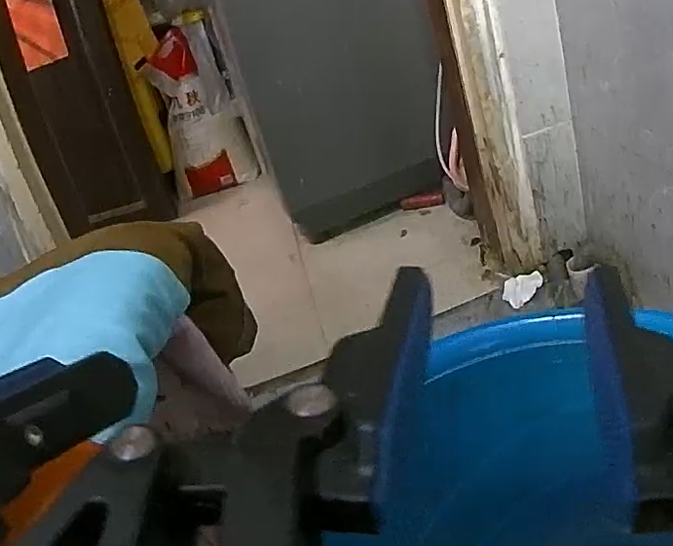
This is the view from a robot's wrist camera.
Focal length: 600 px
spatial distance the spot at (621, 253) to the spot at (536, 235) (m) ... 0.153
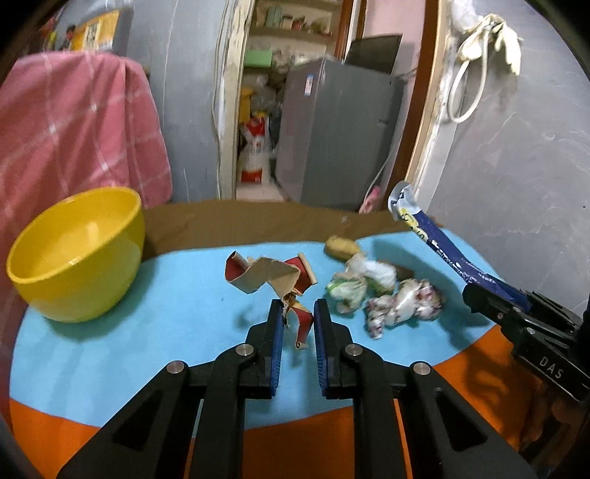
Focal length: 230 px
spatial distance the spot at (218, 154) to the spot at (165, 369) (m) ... 0.619
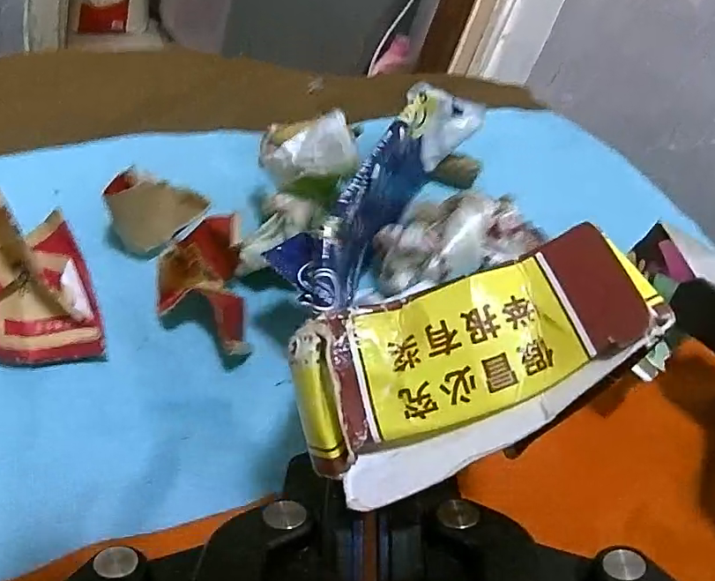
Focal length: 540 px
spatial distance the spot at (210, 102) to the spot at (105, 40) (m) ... 1.363
